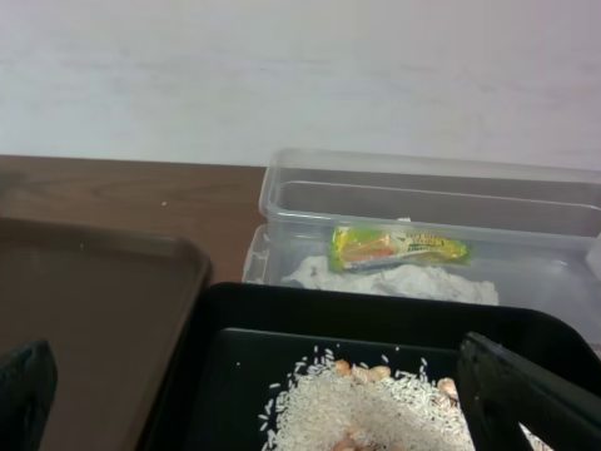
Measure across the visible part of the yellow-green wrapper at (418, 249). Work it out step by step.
True span ≈ 12.5 cm
Endpoints: (331, 249), (467, 249)
Apparent span = 467 − 331 = 136 px
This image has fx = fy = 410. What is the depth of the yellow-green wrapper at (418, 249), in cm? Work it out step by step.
Depth = focal length × true span / apparent span = 410 × 12.5 / 136 = 37.7 cm
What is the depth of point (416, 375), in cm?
29.3
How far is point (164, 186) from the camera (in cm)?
55.4
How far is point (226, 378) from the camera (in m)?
0.286
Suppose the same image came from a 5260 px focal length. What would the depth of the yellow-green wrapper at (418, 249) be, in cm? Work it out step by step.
Depth = focal length × true span / apparent span = 5260 × 12.5 / 136 = 483.5 cm
